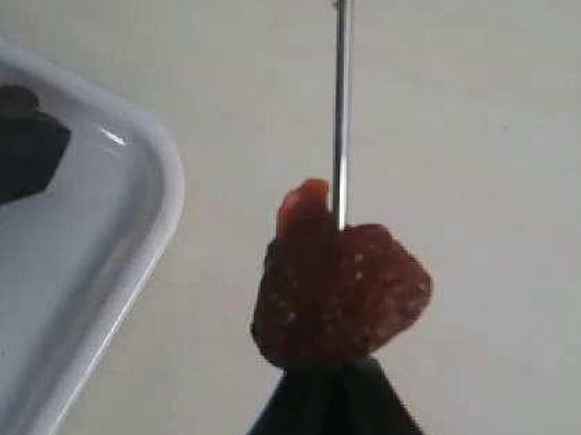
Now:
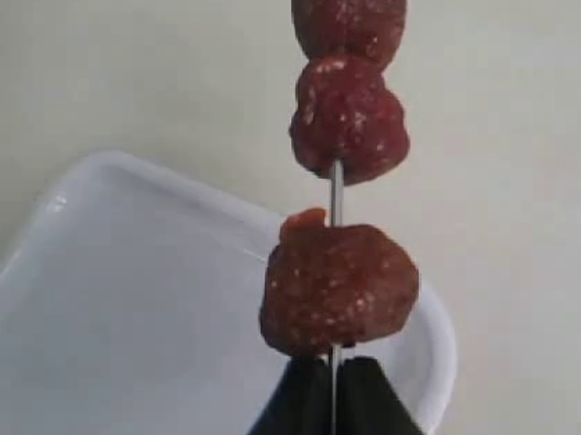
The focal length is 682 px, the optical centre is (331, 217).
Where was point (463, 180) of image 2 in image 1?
[198, 30]
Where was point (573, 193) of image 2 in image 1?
[291, 52]
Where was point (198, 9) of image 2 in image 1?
out of view
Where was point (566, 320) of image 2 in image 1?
[273, 160]
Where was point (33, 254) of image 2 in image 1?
out of view
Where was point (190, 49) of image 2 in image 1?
out of view
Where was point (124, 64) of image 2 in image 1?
out of view
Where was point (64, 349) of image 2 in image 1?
out of view
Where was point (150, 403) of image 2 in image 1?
out of view
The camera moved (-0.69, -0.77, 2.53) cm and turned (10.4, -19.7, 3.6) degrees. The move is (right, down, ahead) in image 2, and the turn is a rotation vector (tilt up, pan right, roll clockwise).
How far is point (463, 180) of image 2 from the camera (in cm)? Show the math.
Match in image 1: (198, 30)
Lens distortion: small
Without the rotation = (198, 30) rotated by (-10.4, 19.7, -3.6) degrees = (429, 161)
Disparity in x = 429 - 463 = -34 px
Pixels from centre = 429 - 331 = 98 px
Depth = (focal length * move right - pixels from centre * move ahead) / disparity = (682 * (-0.69) - 98 * 2.53) / (-34) = (-470.58 - 247.94) / (-34) = -718.52 / (-34) = 21.1 cm
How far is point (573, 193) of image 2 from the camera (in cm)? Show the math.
Match in image 1: (291, 52)
Lens distortion: small
Without the rotation = (291, 52) rotated by (-10.4, 19.7, -3.6) degrees = (523, 172)
Disparity in x = 523 - 573 = -50 px
Pixels from centre = 523 - 331 = 192 px
Depth = (focal length * move right - pixels from centre * move ahead) / disparity = (682 * (-0.69) - 192 * 2.53) / (-50) = (-470.58 - 485.76) / (-50) = -956.34 / (-50) = 19.1 cm
